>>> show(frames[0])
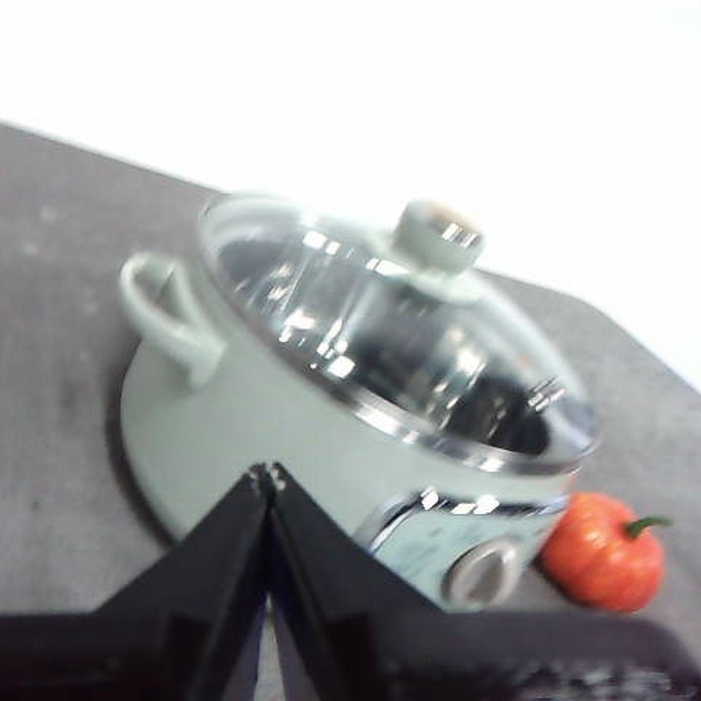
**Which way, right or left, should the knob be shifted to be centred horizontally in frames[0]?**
left

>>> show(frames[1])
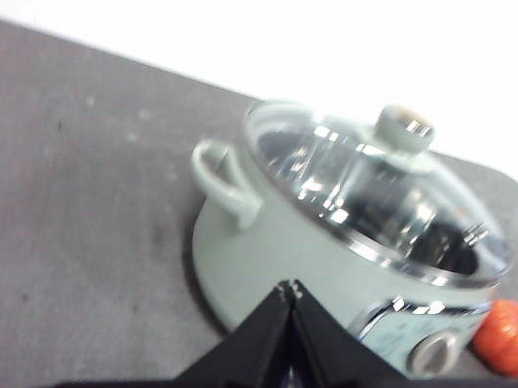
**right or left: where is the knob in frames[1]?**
right

